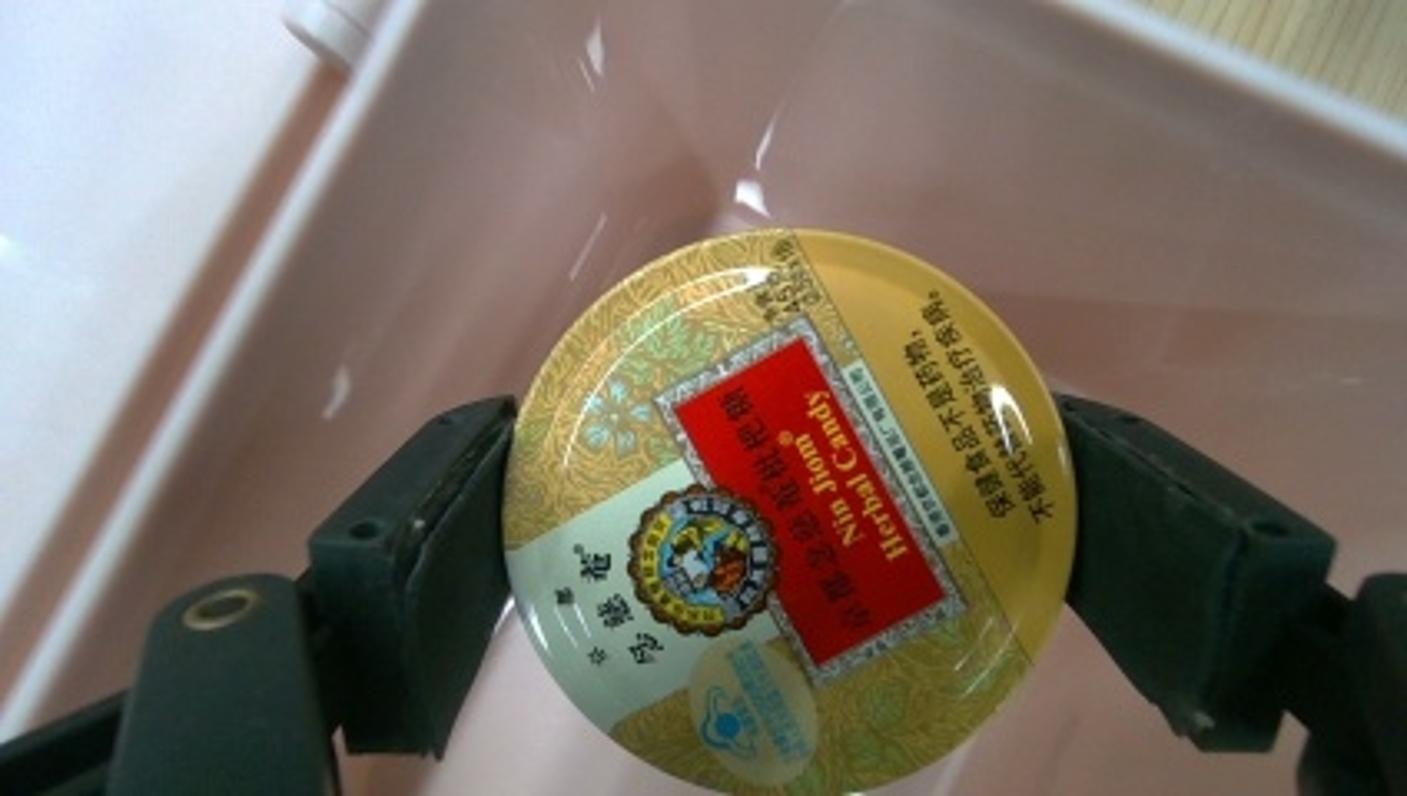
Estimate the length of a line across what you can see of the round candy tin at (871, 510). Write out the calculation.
True size ≈ 6.7 cm
Edges: (506, 510), (1073, 510)
Apparent size = 1073 - 506 = 567 px
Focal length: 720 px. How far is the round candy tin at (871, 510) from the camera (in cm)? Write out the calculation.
Depth = focal length · true size / apparent size = 720 · 6.7 / 567 = 8.5 cm
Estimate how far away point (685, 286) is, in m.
0.085
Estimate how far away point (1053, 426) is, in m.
0.083
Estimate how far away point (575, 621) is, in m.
0.085
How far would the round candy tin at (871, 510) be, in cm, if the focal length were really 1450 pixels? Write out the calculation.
Depth = focal length · true size / apparent size = 1450 · 6.7 / 567 = 17.1 cm
